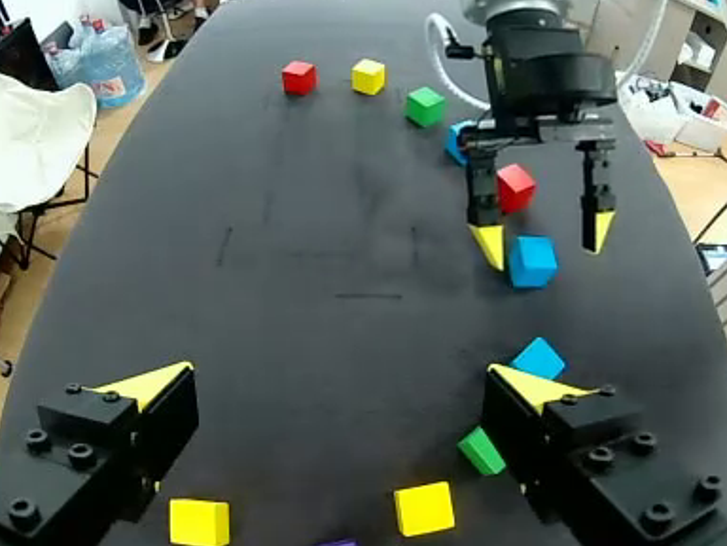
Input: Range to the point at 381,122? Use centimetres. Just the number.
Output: 42.4
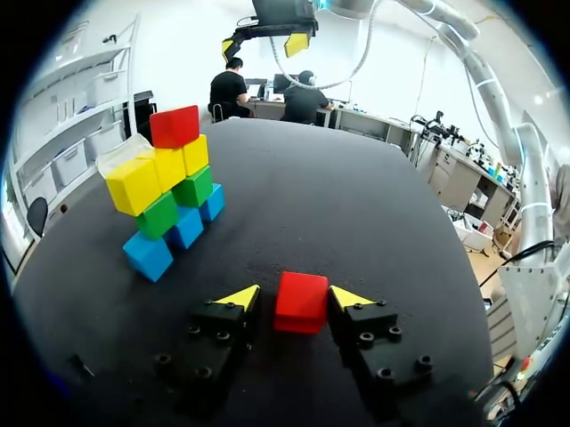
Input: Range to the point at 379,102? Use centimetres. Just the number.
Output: 213.6
